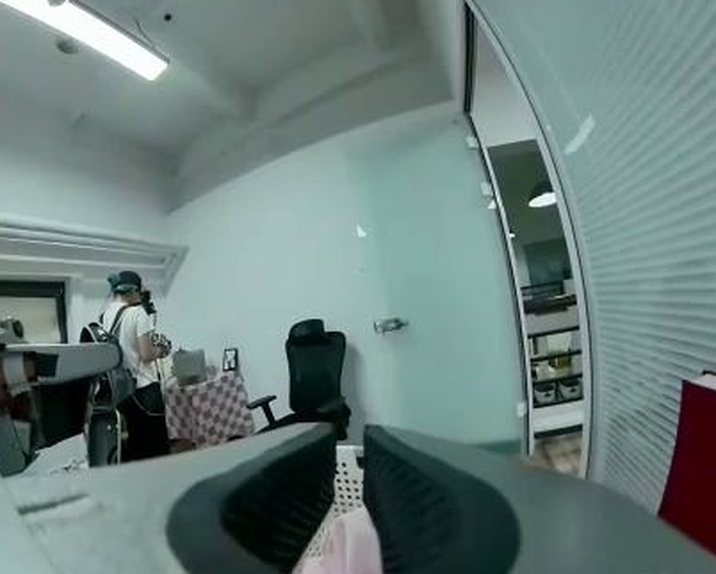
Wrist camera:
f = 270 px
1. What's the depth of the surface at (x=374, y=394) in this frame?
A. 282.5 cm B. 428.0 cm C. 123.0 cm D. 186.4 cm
D.
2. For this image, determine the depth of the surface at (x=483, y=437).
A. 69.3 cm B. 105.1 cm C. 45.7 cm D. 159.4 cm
D.
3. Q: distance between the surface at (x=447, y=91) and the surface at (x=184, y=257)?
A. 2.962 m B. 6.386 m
A.
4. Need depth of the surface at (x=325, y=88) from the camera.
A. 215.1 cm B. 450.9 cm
A.
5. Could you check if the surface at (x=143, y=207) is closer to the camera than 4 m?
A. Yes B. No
A.
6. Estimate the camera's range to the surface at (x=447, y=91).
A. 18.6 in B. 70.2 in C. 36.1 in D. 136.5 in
B.
